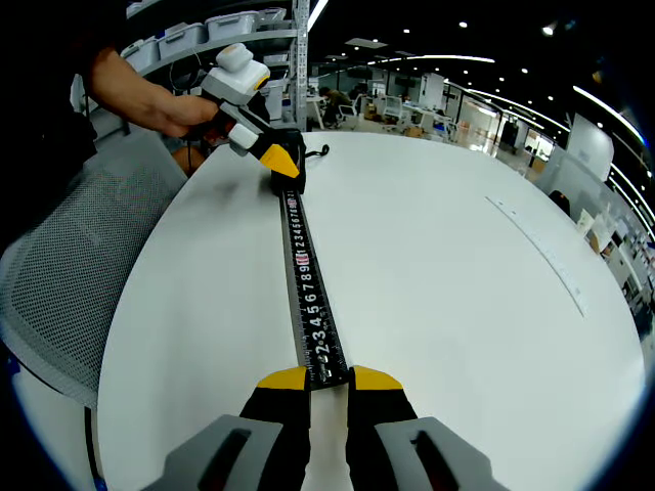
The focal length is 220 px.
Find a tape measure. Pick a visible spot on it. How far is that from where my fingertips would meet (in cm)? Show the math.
Where the fingertips would meet: pixel (336, 359), depth ≈ 12.5 cm
Tape measure: pixel (319, 350), depth ≈ 11.7 cm
Forward = object depth - fingertip depth = 11.7 - 12.5 = -0.8 cm
Right of the fingertips ≈ -1.0 cm
Down from the fingertips ≈ -1.0 cm
Straight-line distance = sqrt(forward^2 + right^2 + down^2) = sqrt((-0.8)^2 + (-1.0)^2 + (-1.0)^2) = 1.6 cm
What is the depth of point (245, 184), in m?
0.301
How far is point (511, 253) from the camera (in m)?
0.221
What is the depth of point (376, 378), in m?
0.089
